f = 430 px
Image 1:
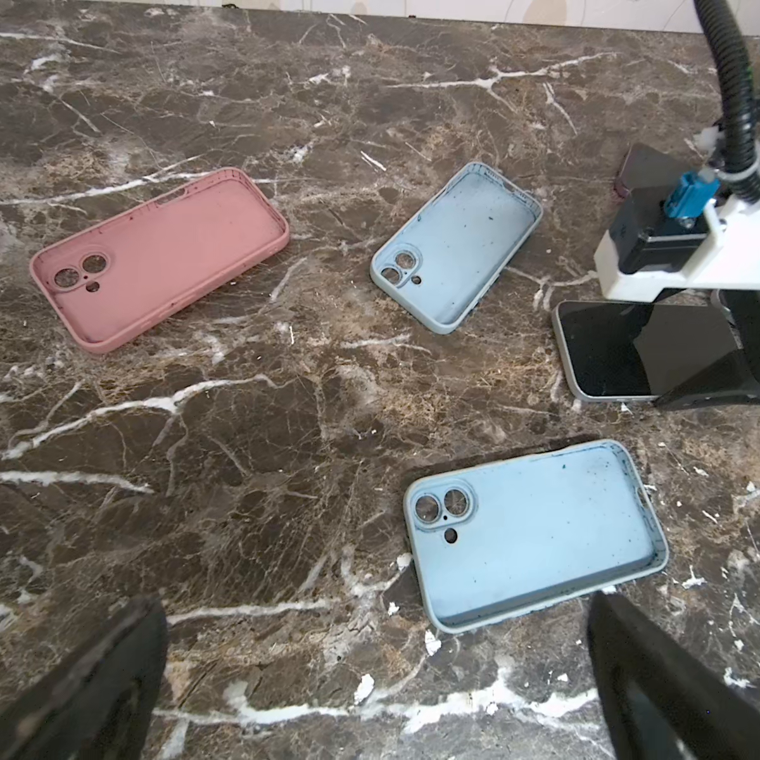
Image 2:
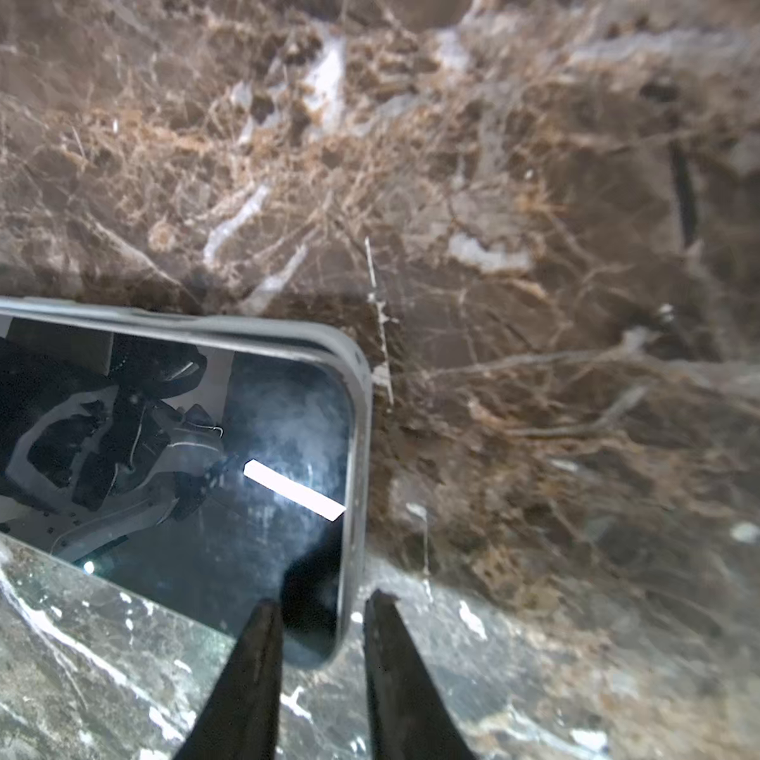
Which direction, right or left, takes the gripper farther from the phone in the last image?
Right.

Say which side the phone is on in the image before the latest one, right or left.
Right.

